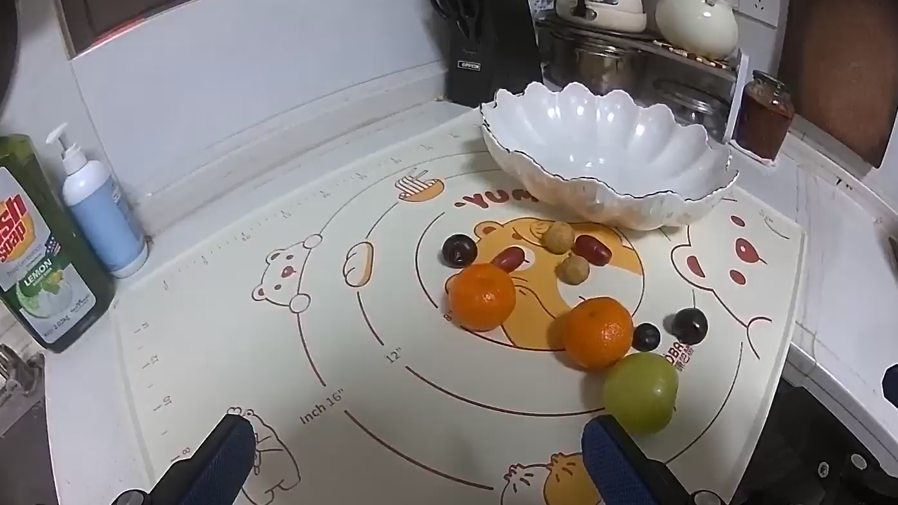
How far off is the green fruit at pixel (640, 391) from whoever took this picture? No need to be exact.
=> 7 in
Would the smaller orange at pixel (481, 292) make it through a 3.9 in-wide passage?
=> Yep
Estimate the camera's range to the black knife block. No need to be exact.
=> 20 in
